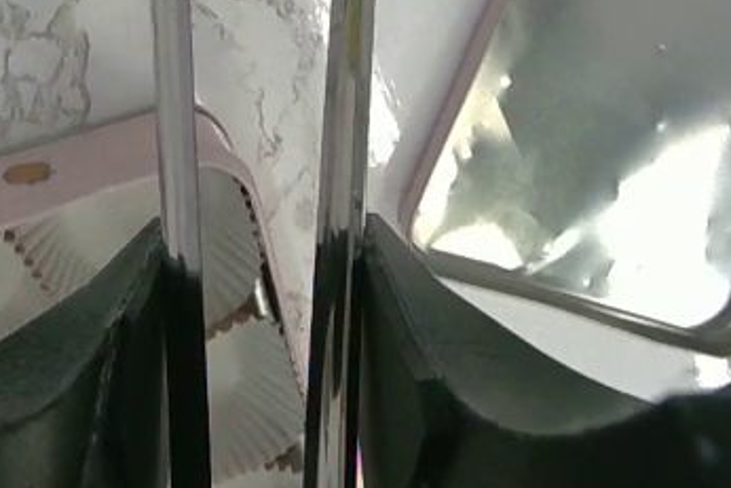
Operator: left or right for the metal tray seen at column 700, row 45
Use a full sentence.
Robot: Measured against the claw, the metal tray seen at column 700, row 45 lies right.
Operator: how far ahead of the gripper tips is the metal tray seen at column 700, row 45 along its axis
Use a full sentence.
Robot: The gripper's remaining advance to be level with the metal tray seen at column 700, row 45 is 14.4 centimeters.
